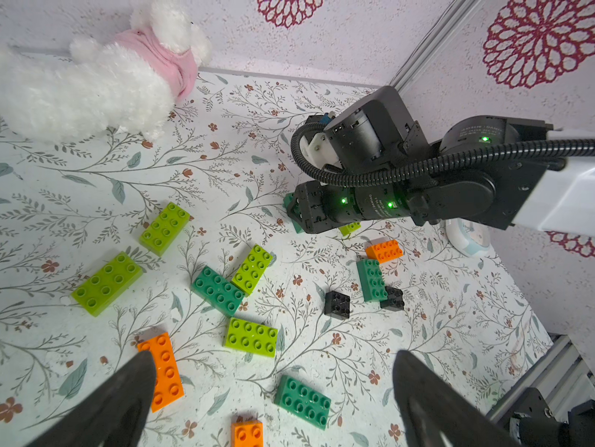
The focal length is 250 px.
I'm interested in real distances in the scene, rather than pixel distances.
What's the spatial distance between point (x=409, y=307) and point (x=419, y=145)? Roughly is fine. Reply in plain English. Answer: I get 33 cm.
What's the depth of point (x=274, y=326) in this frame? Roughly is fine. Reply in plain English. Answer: Point (x=274, y=326) sits about 34 cm away.
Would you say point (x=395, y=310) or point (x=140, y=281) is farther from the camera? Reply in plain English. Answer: Point (x=395, y=310) lies farther out.
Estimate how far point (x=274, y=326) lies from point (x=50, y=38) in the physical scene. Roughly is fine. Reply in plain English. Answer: Roughly 57 cm in a straight line.
